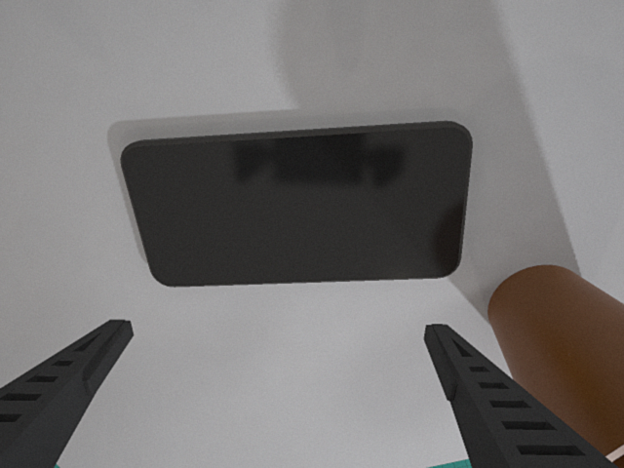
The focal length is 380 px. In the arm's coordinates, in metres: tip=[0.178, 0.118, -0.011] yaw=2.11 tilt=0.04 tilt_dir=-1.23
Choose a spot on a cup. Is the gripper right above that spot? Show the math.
Cup: at (565, 350)
Spot straight below the gripper: (299, 227)
Error right in the picture ≈ 0.104 m
Error up in the picture ≈ -0.025 m
Picture right, in the arm's axes = (cos(yaw), sin(yaw)) = (cos(2.11), sin(2.11)) = (-0.513, 0.858)
Picture up, in the arm's axes = (-sin(yaw), cos(yaw)) = (-0.858, -0.513)
Move = error right × picture right + error up × picture up = 0.104 × (-0.513, 0.858) + (-0.025) × (-0.858, -0.513) = (-0.032, 0.102) m
Target = tip + move = (0.178, 0.118) + (-0.032, 0.102) = (0.146, 0.220) m
Length of the move = √((-0.032)² + 0.102²) = 0.107 m
Lined up (within 0.02 m)? 0.107 ≥ 0.02, so no
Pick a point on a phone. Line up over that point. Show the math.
Phone: at (302, 204)
Spot straight below the gripper: (299, 227)
Error right in the picture ≈ 0.002 m
Error up in the picture ≈ 0.011 m
Picture right, in the arm's axes = (cos(yaw), sin(yaw)) = (cos(2.11), sin(2.11)) = (-0.513, 0.858)
Picture up, in the arm's axes = (-sin(yaw), cos(yaw)) = (-0.858, -0.513)
Move = error right × picture right + error up × picture up = 0.002 × (-0.513, 0.858) + 0.011 × (-0.858, -0.513) = (-0.010, -0.004) m
Target = tip + move = (0.178, 0.118) + (-0.010, -0.004) = (0.168, 0.114) m
Length of the move = √((-0.010)² + (-0.004)²) = 0.011 m
Lined up before the move (within 0.02 m)? 0.011 < 0.02, so yes
